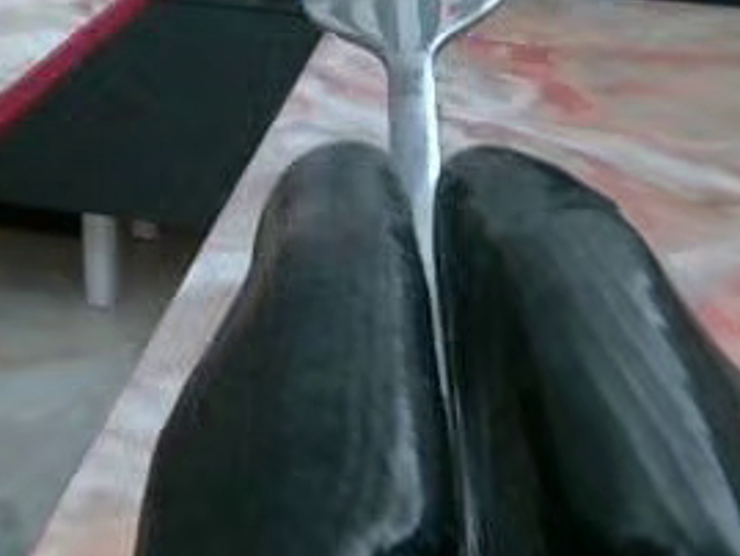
Question: What distance separates the surface at [392, 37] from the camera?
Answer: 121 mm.

Question: What distance separates the surface at [394, 15] from the camera?
Answer: 122 mm.

Question: What distance separates the surface at [672, 177] from the camera?
Answer: 553 mm.

Question: What distance separates the surface at [59, 67] from the camera?
Answer: 656 mm.

Question: What distance separates the surface at [592, 92] from the camera?
Answer: 667 mm.

Question: What distance separates the surface at [419, 133] from the camera?
Answer: 116 mm.

Question: Please tell me the depth of the surface at [284, 243] as seen from the camera.
Answer: Somewhere near 82 mm.

